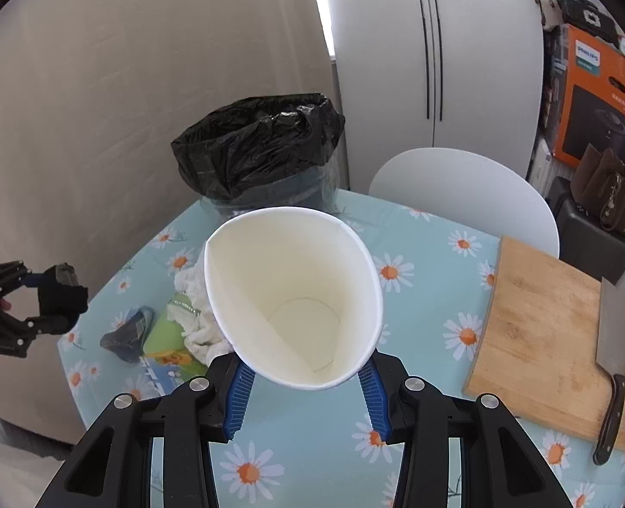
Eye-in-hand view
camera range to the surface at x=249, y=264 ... 10.7cm.
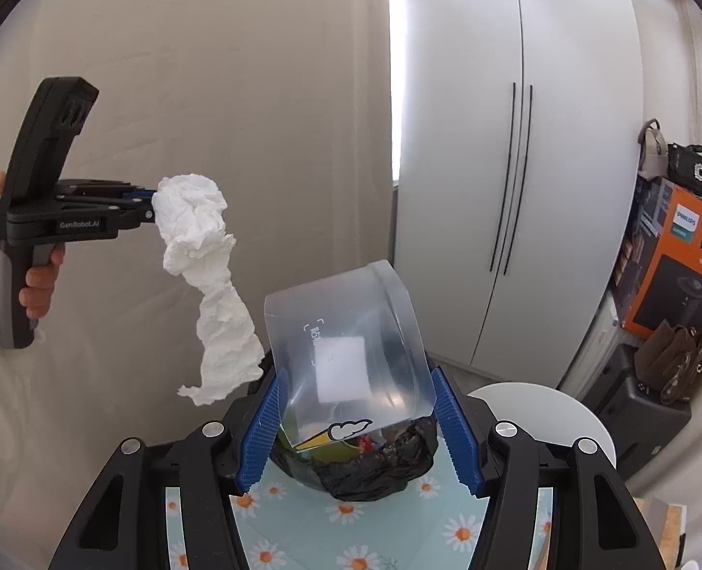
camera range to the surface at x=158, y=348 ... 53.2cm.
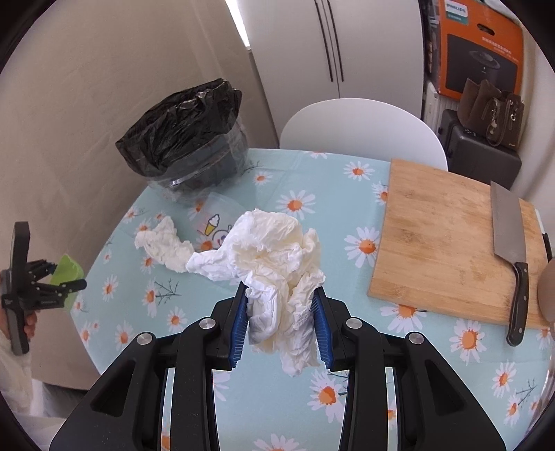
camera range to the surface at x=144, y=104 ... 58.2cm.
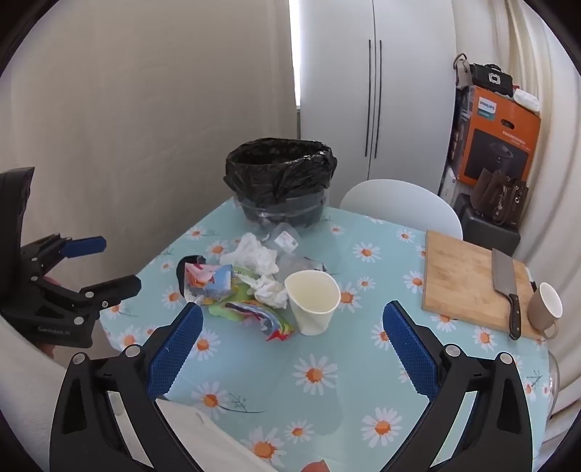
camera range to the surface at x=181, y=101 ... 58.7cm.
